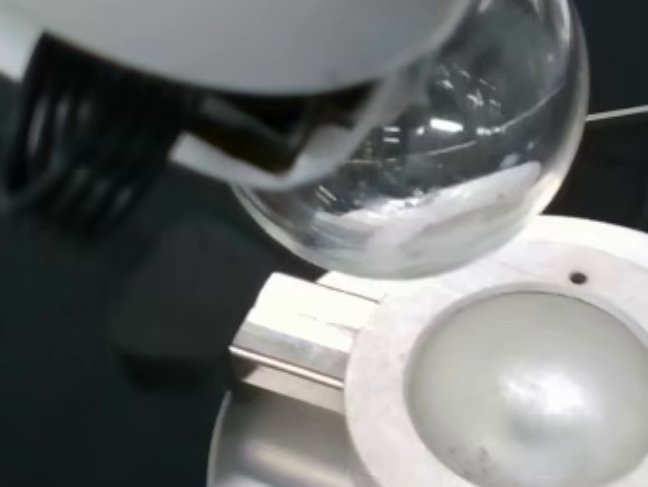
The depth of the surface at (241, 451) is 26.5 cm.
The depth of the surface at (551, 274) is 25.9 cm.
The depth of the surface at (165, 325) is 26.0 cm.
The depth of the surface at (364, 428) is 23.5 cm.
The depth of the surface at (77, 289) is 42.9 cm.
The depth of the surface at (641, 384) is 24.2 cm.
